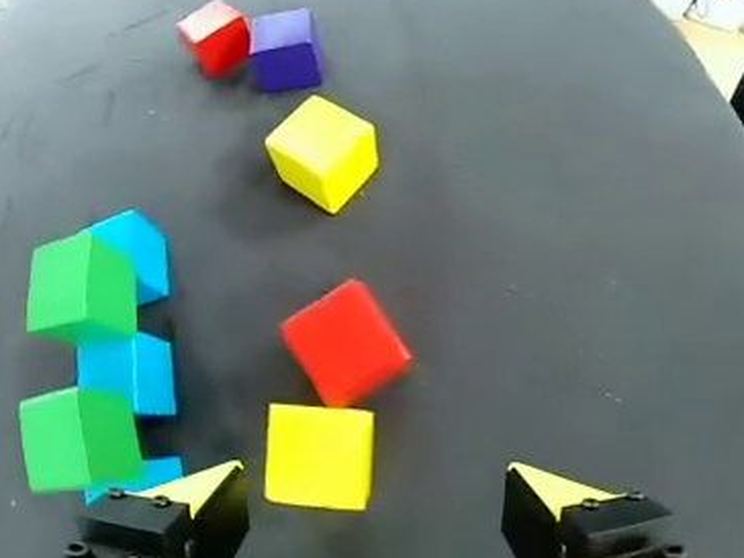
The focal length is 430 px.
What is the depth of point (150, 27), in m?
0.229
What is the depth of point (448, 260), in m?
0.167
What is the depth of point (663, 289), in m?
0.158
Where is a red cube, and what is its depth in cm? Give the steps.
Location: (348, 342)
Opposite edges: (318, 300), (375, 390)
Apparent size = √((375 - 318)² + (390 - 300)²) = 107 px
True size ≈ 3.3 cm
Distance from the camera = focal length × true size / apparent size = 430 × 3.3 / 107 = 13.3 cm
